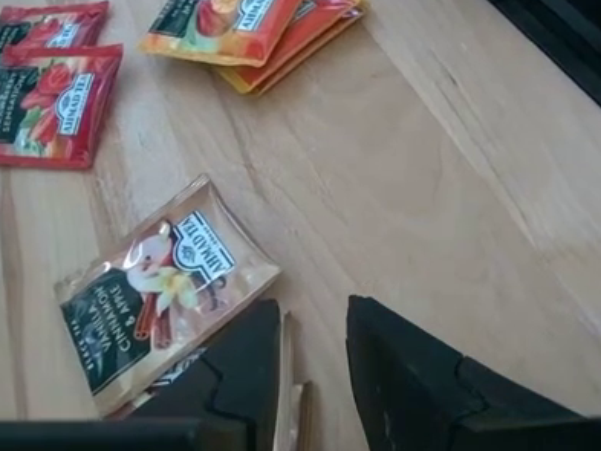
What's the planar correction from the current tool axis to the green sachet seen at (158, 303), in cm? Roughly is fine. 5 cm left / 3 cm down
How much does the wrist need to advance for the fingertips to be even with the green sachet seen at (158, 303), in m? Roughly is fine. 0.06 m
